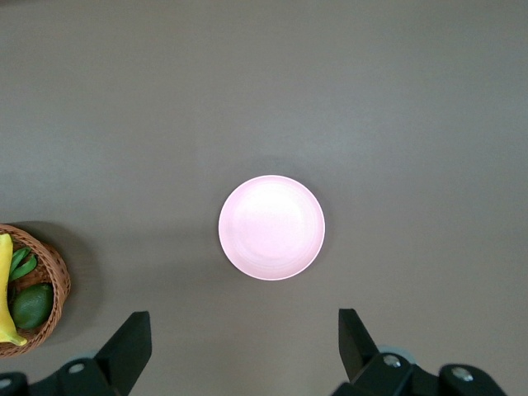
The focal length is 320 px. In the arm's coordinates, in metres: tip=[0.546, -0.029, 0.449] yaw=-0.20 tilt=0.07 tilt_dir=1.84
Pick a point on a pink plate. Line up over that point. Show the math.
Pink plate: at (272, 219)
Where the gripper would land: (265, 217)
Offset right in the image ≈ 0.014 m
Offset up in the image ≈ -0.003 m
Image right, in the arm's axes = (cos(yaw), sin(yaw)) = (cos(-0.20), sin(-0.20)) = (0.980, -0.199)
Image up, in the arm's axes = (-sin(yaw), cos(yaw)) = (0.199, 0.980)
Move = offset right × image right + offset up × image up = 0.014 × (0.980, -0.199) + (-0.003) × (0.199, 0.980) = (0.013, -0.006) m
Goal = tip + move = (0.546, -0.029) + (0.013, -0.006) = (0.559, -0.035) m
Length of the move = √(0.013² + (-0.006)²) = 0.014 m
Lined up to begin with (within 0.02 m)? 0.014 < 0.02, so yes
